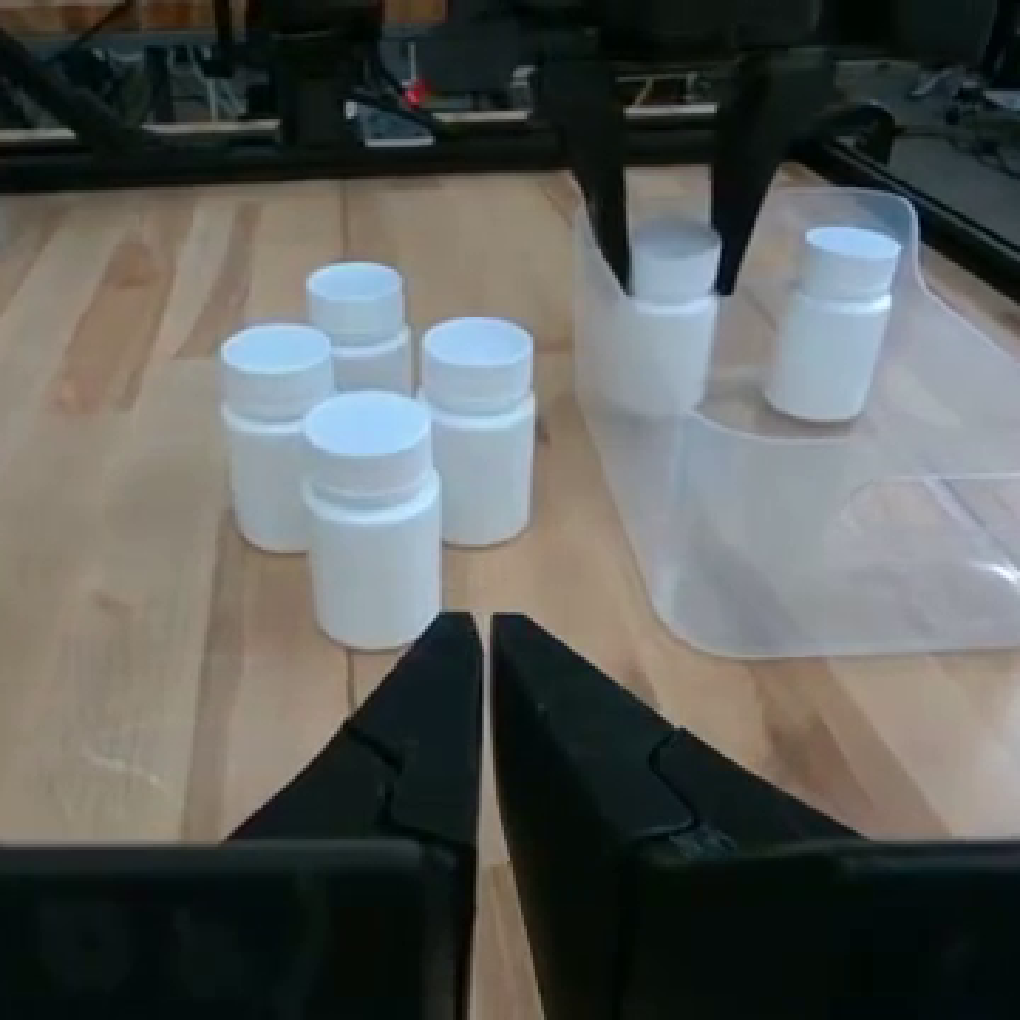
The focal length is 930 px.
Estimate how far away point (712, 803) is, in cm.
6.3
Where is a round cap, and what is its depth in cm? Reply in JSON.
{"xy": [480, 349], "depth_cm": 29.2}
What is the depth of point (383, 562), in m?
0.26
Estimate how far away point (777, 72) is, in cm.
30.9
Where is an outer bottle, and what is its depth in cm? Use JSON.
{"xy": [372, 480], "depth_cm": 24.9}
